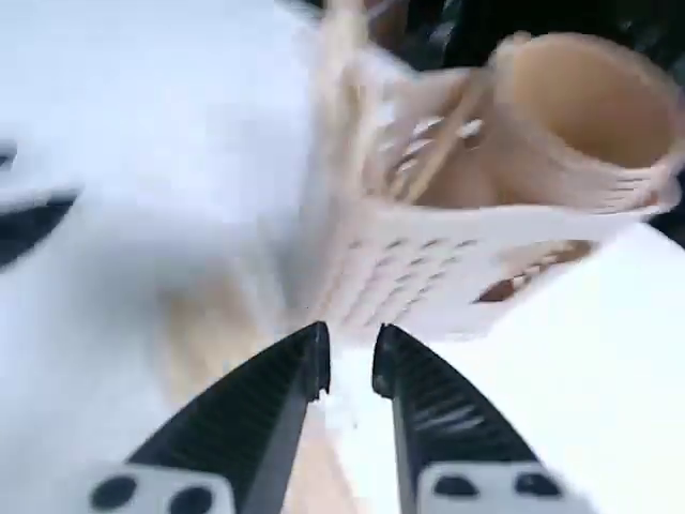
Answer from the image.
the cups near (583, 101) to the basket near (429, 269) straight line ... 9.8 cm
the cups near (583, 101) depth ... 20.8 cm
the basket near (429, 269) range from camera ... 21.8 cm
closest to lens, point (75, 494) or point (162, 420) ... point (75, 494)
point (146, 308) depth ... 29.0 cm
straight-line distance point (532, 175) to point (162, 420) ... 22.2 cm
